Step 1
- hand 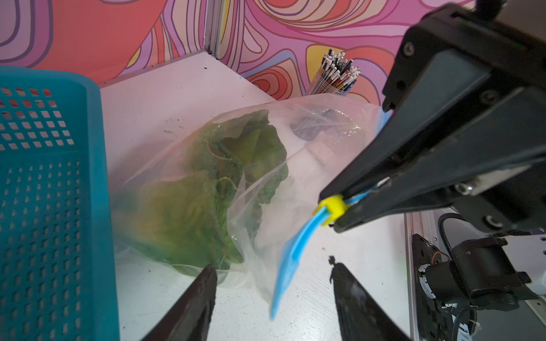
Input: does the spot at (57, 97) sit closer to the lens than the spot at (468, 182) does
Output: no
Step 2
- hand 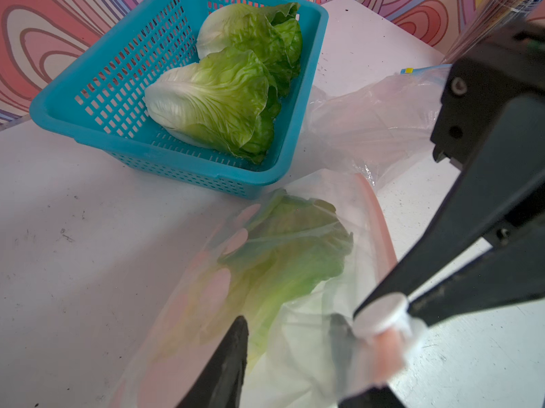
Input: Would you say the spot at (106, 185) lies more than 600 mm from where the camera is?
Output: no
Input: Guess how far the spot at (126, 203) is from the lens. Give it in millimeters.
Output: about 314 mm
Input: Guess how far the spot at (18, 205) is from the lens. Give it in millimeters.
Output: about 307 mm
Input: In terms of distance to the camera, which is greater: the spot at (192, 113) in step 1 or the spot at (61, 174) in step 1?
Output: the spot at (192, 113) in step 1
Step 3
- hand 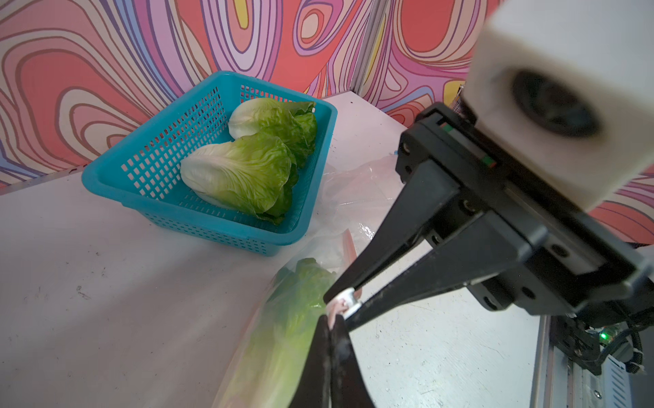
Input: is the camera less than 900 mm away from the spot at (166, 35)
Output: yes
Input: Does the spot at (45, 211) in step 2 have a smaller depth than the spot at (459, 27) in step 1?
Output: no
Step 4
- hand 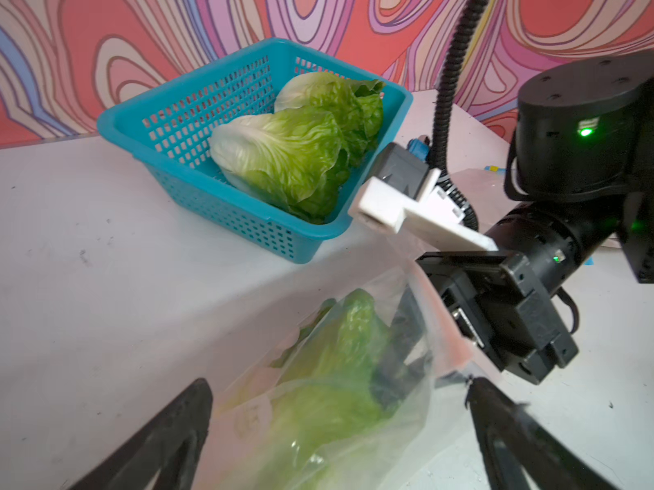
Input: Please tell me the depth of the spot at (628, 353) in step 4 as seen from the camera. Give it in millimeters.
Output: about 341 mm
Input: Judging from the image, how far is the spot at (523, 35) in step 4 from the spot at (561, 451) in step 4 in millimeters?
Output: about 825 mm
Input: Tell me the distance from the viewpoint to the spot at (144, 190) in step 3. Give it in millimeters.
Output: about 329 mm
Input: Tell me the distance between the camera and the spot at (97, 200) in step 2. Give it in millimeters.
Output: about 315 mm
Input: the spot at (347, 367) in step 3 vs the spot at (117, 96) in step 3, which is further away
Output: the spot at (117, 96) in step 3
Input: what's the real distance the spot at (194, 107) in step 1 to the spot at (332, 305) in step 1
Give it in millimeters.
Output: about 453 mm
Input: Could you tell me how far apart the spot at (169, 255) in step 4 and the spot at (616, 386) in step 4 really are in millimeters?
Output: about 541 mm
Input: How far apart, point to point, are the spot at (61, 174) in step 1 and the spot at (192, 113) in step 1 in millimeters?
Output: about 232 mm
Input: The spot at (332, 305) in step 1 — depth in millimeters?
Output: about 303 mm
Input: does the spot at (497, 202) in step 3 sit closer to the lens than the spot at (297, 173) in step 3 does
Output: yes
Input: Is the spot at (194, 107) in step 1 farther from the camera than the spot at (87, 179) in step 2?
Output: yes
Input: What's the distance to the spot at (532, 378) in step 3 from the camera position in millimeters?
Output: about 339 mm
